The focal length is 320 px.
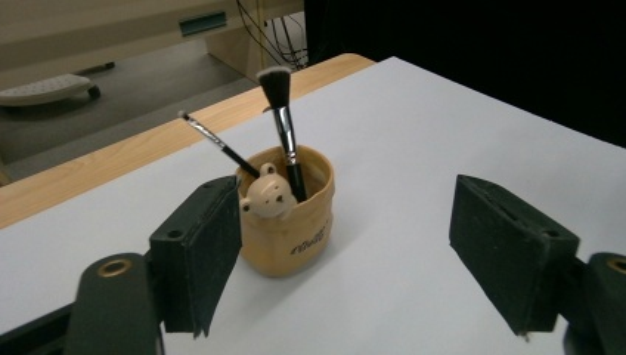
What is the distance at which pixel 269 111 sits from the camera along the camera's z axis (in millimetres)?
437

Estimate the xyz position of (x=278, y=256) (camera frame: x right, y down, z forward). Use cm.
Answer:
(-2.6, 5.9, 24.1)

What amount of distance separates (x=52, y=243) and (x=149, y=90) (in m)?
1.637

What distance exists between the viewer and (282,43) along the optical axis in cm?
177.6

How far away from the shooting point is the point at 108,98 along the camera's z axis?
1642mm

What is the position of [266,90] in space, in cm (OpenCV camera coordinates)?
(-3.6, -6.7, 24.8)

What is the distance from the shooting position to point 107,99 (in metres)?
1.626

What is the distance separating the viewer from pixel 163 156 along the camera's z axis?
0.402m

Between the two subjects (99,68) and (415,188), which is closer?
(415,188)

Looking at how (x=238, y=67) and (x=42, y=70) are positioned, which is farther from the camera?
(x=238, y=67)

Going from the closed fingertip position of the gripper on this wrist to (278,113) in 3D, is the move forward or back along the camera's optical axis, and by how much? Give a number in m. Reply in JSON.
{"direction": "forward", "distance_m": 0.137}

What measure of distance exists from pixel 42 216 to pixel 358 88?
415mm

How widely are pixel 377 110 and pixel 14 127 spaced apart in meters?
1.768

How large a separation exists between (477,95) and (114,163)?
0.509m

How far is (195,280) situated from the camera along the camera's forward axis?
0.069 m

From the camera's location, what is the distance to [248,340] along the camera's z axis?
8.95 inches

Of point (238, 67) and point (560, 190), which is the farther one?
point (238, 67)

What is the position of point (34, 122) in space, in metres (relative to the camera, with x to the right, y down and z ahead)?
(-1.299, -0.259, 1.480)

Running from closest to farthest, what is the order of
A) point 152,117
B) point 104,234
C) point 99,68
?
1. point 104,234
2. point 152,117
3. point 99,68

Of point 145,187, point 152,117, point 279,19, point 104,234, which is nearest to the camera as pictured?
point 104,234

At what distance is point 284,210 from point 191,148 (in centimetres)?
22.0

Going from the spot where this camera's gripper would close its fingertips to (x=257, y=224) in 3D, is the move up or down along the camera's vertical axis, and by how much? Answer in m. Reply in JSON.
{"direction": "down", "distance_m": 0.025}

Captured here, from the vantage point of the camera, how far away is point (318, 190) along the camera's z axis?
269mm

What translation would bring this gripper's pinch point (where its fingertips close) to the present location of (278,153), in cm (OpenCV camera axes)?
(-3.8, -2.7, 14.9)

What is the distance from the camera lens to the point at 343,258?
27.7 centimetres

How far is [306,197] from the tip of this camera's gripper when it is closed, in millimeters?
152

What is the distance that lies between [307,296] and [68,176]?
320mm
